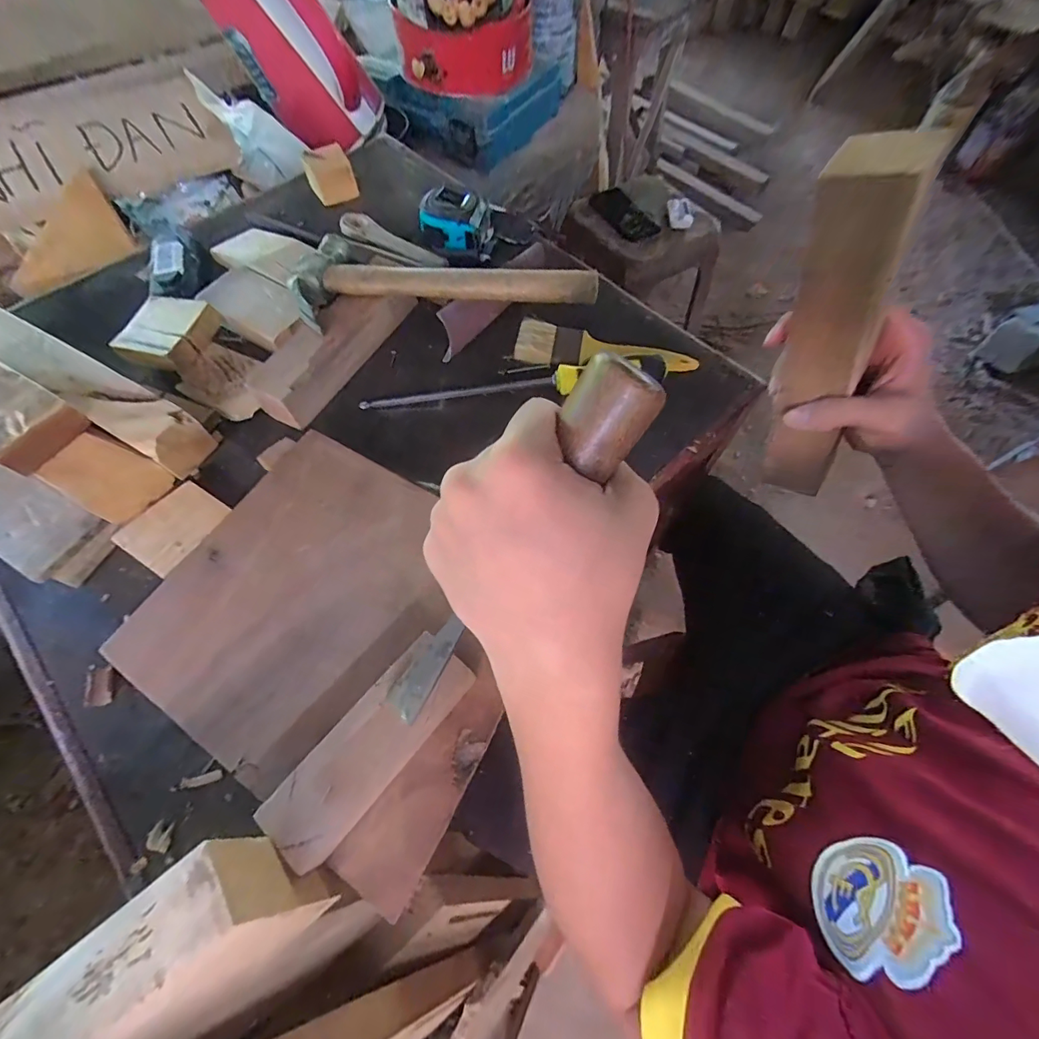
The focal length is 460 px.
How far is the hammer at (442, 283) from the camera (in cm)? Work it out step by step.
Opposite edges: (296, 305), (597, 275)
True size across the view ≈ 28.8 cm
Size in pixels = √((597 - 296)² + (305 - 275)²) = 302 px
Distance = focal length · true size / size in pixels = 460 · 28.8 / 302 = 43.9 cm
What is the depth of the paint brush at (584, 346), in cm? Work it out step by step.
Opposite edges: (519, 325), (699, 367)
True size across the view ≈ 18.5 cm
Size in pixels = √((699 - 519)² + (367 - 325)²) = 185 px
Distance = focal length · true size / size in pixels = 460 · 18.5 / 185 = 46.0 cm
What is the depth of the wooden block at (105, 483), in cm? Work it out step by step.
Opposite edges: (36, 473), (174, 483)
True size across the view ≈ 10.9 cm
Size in pixels = √((174 - 36)² + (483 - 473)²) = 138 px
Distance = focal length · true size / size in pixels = 460 · 10.9 / 138 = 36.3 cm
